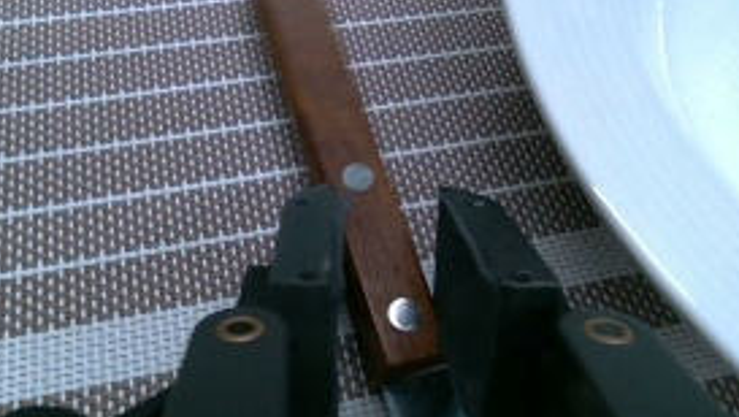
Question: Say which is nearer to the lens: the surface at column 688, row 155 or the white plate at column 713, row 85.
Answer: The surface at column 688, row 155.

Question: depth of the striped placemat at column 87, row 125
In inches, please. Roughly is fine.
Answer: Approximately 5 in.

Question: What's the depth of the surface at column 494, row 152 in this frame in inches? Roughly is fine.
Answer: Approximately 5 in.

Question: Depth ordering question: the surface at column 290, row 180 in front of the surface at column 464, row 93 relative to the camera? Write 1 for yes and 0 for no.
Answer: 1

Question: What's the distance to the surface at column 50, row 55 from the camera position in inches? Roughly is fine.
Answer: Approximately 5 in.

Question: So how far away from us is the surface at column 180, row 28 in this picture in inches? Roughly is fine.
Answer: Approximately 6 in.

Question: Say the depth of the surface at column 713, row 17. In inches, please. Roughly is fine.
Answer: Approximately 6 in.

